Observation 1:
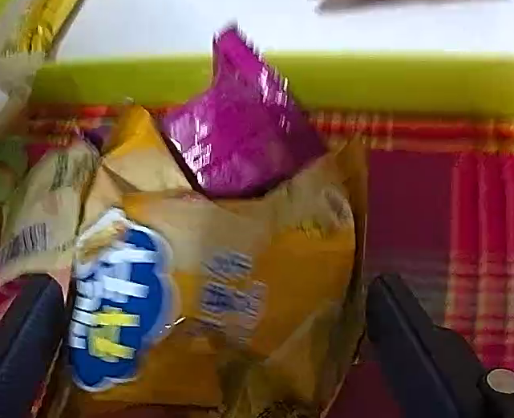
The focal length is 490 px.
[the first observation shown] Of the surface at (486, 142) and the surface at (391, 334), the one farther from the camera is the surface at (486, 142).
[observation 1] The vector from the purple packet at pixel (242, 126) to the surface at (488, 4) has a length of 13.0 centimeters.
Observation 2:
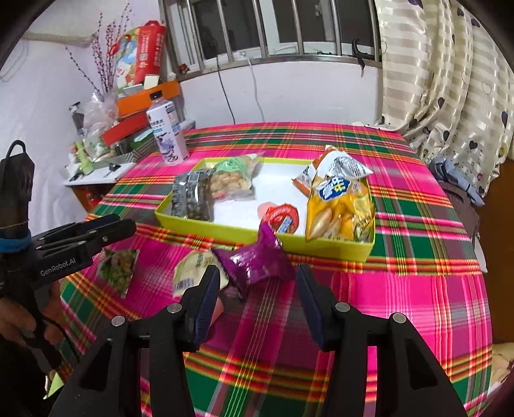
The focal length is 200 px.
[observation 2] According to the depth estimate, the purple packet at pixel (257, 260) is 17.5 centimeters from the camera.
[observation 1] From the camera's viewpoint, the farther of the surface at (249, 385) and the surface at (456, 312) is the surface at (456, 312).
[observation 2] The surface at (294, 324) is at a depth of 16.0 centimeters.
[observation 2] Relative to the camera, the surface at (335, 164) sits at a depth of 22.7 centimeters.
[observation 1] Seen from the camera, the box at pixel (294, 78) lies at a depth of 16.6 centimeters.
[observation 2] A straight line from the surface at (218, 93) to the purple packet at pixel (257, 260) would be 79.4 centimeters long.
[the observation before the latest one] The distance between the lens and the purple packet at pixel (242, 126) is 14.7 centimeters.
